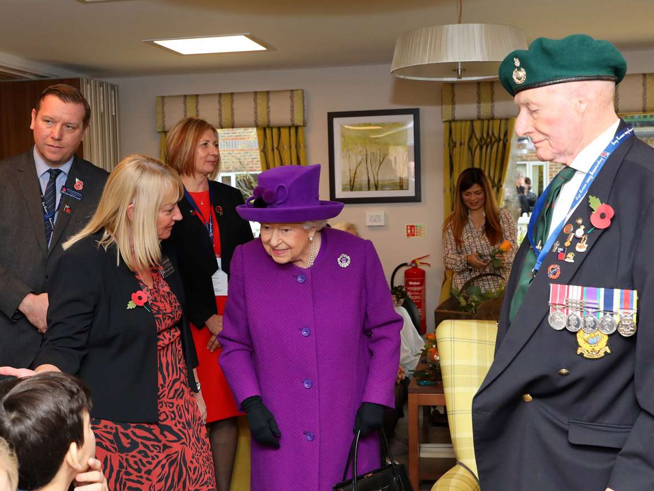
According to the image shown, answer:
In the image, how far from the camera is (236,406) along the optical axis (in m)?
3.48

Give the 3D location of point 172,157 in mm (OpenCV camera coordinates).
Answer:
(-699, -398, 3571)

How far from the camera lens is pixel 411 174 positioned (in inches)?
294

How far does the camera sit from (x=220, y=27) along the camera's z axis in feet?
18.0

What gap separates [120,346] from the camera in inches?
90.7

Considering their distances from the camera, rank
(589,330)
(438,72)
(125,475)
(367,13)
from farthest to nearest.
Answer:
(367,13) > (438,72) > (125,475) > (589,330)

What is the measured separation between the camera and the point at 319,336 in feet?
8.32

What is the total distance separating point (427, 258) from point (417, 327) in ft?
6.38

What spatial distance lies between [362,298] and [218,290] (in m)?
1.07

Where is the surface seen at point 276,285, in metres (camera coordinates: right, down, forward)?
(-0.17, 0.13, 2.58)

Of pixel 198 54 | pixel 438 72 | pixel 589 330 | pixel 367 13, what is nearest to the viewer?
pixel 589 330

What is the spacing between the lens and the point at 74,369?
2.22 metres

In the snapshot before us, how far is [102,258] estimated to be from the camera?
2325 millimetres

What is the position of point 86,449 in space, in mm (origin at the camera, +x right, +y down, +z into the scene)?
(-497, 420, 1610)

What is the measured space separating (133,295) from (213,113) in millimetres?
5489

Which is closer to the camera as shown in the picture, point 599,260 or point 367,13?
point 599,260

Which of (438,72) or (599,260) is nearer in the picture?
(599,260)

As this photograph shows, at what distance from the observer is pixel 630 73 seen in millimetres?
6985

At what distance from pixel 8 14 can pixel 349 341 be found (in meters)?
3.60

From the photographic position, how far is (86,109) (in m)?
3.04

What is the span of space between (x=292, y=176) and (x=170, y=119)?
5526 mm

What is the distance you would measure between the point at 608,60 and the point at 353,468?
1491mm

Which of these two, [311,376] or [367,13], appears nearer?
[311,376]
